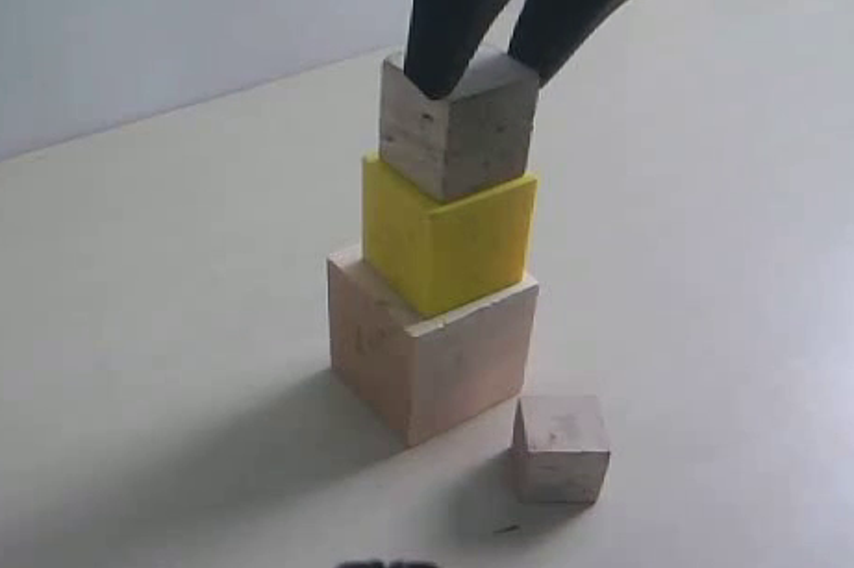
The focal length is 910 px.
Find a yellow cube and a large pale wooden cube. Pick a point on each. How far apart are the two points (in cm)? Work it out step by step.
Yellow cube: at (449, 254), depth ≈ 42.1 cm
Large pale wooden cube: at (428, 374), depth ≈ 45.6 cm
Gap across the image ≈ 5.6 cm
Depth gap = 45.6 − 42.1 = 3.5 cm
Straight-line distance = √(gap across the image² + depth gap²) = √(5.6² + 3.5²) = 6.6 cm
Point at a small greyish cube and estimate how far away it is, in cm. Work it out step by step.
Pixel: (460, 143)
Opposite edges: (380, 123), (532, 123)
Span in pixels = 532 − 380 = 152 px
Physical span ≈ 6.7 cm
Distance = focal length × physical span ÷ span in pixels = 910 × 6.7 ÷ 152 = 40.1 cm
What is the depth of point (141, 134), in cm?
72.7
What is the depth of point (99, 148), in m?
0.71
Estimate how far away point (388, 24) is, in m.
0.83
